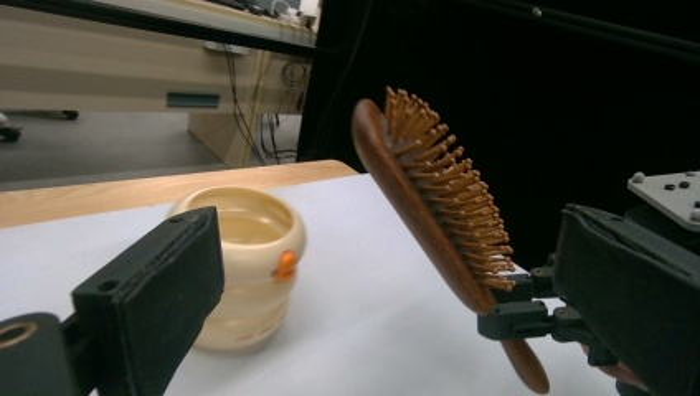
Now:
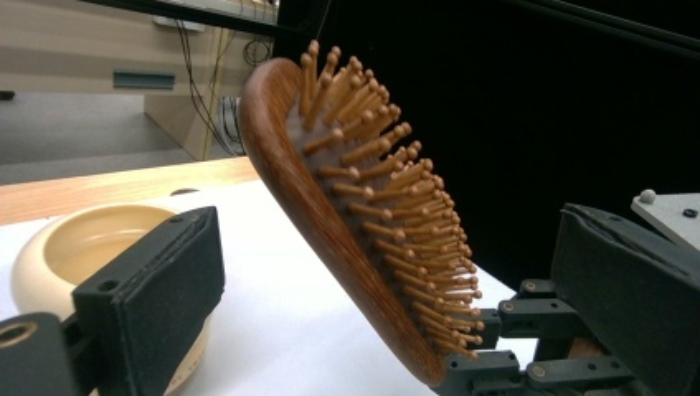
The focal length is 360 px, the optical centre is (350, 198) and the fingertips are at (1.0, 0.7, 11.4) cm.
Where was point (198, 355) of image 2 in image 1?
[277, 320]
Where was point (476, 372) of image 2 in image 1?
[514, 315]
